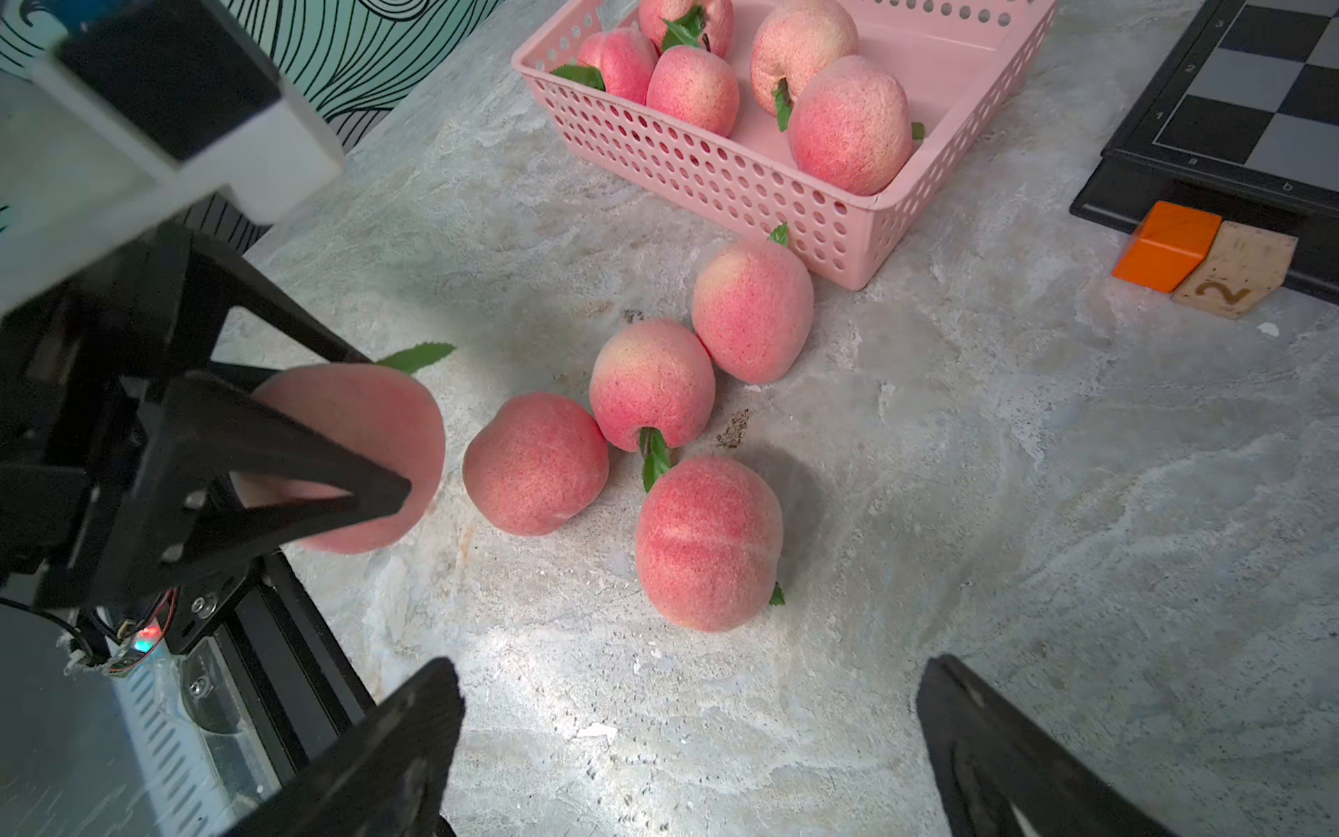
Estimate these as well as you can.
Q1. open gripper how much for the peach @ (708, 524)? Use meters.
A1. about 0.069 m

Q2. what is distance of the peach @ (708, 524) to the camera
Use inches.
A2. about 8.2 in

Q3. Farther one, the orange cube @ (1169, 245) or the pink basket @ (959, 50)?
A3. the pink basket

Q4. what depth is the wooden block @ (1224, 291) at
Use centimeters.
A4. about 24.3 cm

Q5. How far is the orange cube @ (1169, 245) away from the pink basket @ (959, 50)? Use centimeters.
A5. about 22.7 cm

